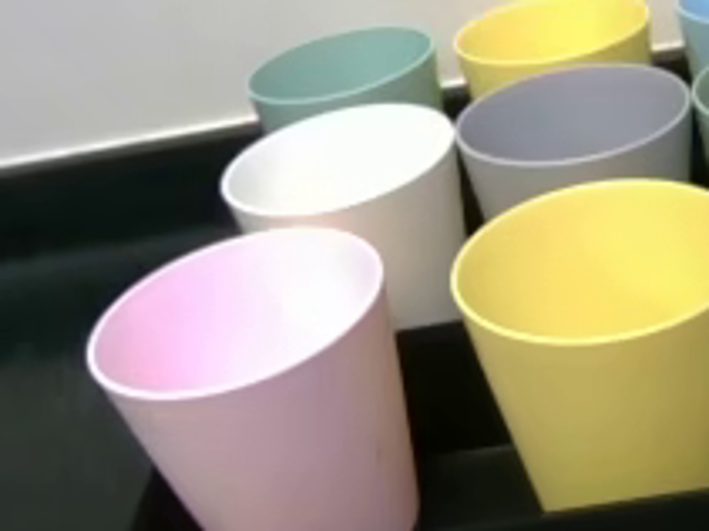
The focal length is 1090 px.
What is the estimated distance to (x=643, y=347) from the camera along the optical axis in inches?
9.65

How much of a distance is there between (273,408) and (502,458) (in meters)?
0.107

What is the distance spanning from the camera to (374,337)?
0.941 ft

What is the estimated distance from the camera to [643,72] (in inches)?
14.55

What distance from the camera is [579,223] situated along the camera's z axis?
1.006 ft

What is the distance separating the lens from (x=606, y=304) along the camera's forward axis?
0.311 metres

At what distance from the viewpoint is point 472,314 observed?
263mm

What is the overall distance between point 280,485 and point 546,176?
122 millimetres

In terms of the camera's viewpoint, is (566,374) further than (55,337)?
No

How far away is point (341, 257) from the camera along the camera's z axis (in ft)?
1.032

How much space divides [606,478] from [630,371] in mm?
37

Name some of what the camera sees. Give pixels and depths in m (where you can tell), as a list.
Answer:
- pink cup (263,384): 0.263 m
- yellow cup (599,337)

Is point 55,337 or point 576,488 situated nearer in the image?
point 576,488

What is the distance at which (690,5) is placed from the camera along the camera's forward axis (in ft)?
1.386

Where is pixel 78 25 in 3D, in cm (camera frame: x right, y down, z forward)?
(-12.2, -11.0, 53.8)

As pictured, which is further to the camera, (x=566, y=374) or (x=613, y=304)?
(x=613, y=304)

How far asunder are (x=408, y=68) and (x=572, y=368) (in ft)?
0.730

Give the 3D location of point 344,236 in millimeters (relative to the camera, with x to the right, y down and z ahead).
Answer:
(-1, -8, 313)
